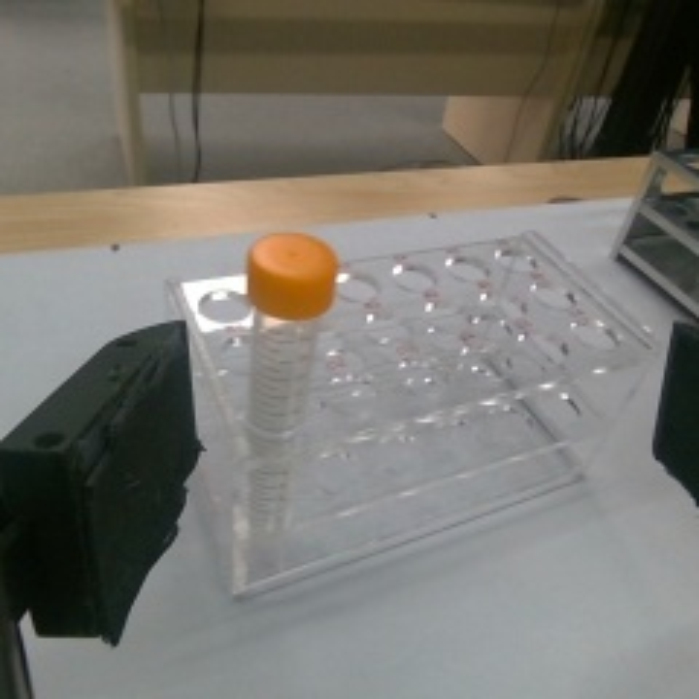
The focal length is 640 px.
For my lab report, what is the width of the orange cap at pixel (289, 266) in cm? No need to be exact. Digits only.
2

